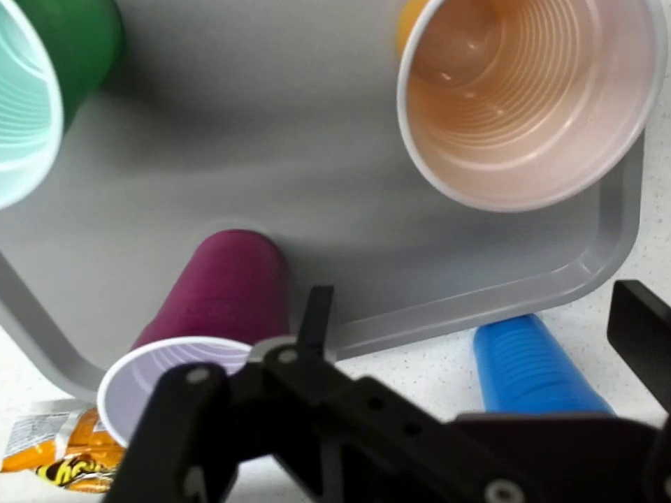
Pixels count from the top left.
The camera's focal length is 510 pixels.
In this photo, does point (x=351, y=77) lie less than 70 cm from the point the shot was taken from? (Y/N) Y
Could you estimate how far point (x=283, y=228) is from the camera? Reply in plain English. That's 33.1 cm.
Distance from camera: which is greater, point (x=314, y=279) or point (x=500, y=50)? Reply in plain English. Point (x=314, y=279).
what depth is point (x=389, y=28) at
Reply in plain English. Roughly 26.8 cm.
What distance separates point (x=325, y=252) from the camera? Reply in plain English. It's roughly 34.2 cm from the lens.
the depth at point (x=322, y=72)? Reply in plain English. Looks like 28.0 cm.
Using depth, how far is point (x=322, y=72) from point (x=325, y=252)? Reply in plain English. 11.7 cm
